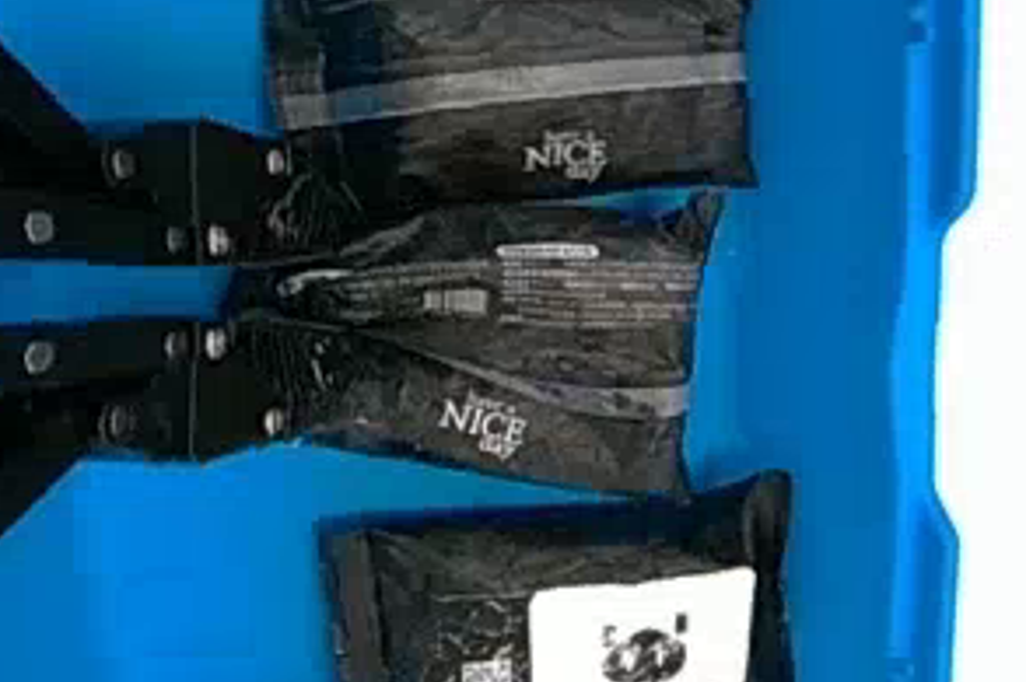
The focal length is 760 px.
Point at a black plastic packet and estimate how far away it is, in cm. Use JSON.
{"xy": [583, 610], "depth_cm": 21.2}
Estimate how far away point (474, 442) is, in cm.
17.8
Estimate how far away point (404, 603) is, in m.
0.206
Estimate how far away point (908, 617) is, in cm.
21.1
